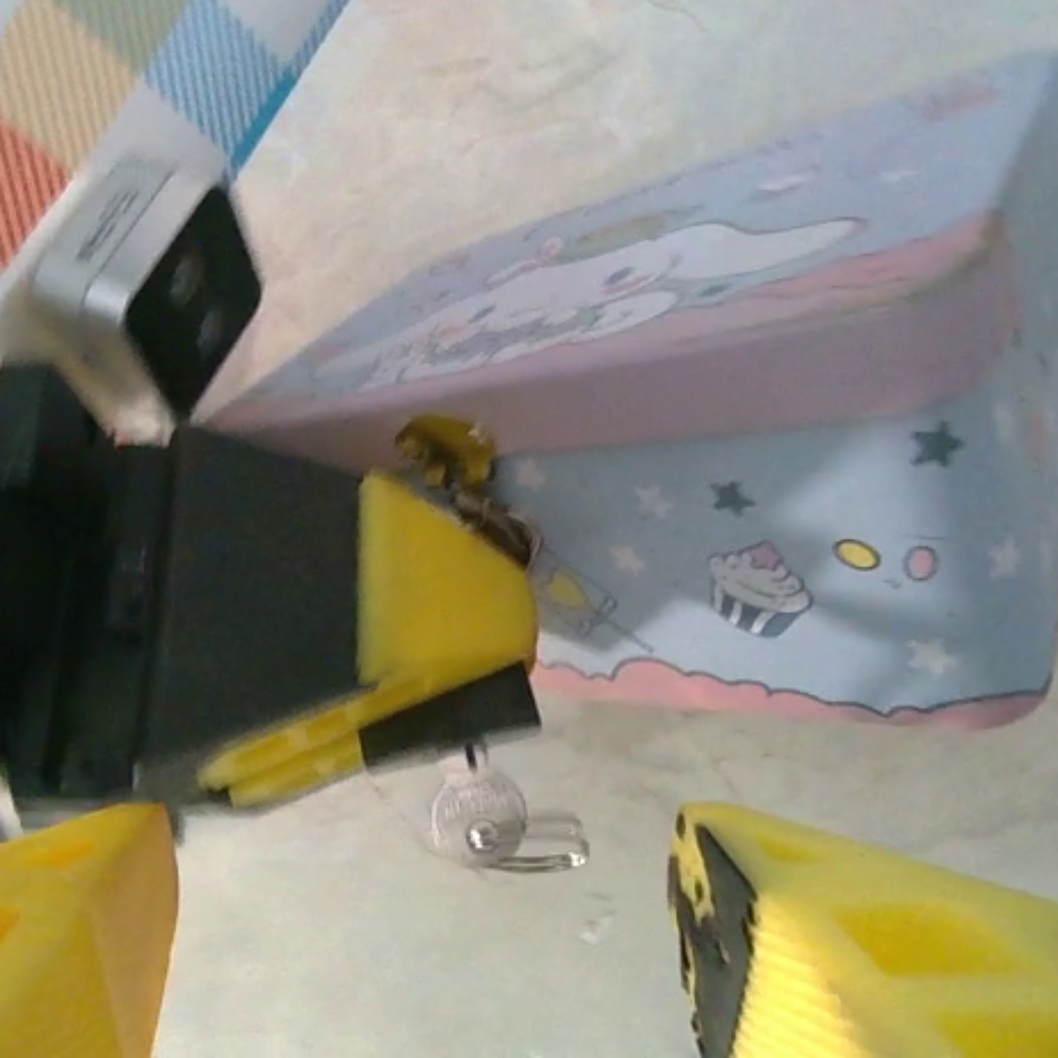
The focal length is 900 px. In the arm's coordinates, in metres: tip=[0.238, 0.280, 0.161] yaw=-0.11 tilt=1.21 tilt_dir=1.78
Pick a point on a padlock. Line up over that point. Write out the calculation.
Padlock: at (455, 711)
Spot straight below the gripper: (885, 1002)
Gap right in the picture ≈ -0.029 m
Gap up in the picture ≈ 0.039 m
Picture right, in the arm's axes = (cos(yaw), sin(yaw)) = (cos(-0.11), sin(-0.11)) = (0.994, -0.110)
Picture up, in the arm's axes = (-sin(yaw), cos(yaw)) = (0.110, 0.994)
Move = gap right · picture right + gap up · picture up = -0.029 · (0.994, -0.110) + 0.039 · (0.110, 0.994) = (-0.025, 0.042) m
Target = tip + move = (0.238, 0.280) + (-0.025, 0.042) = (0.213, 0.322) m
Distance to move = √((-0.025)² + 0.042²) = 0.049 m
Already lined up (within 0.02 m)? 0.049 ≥ 0.02, so no
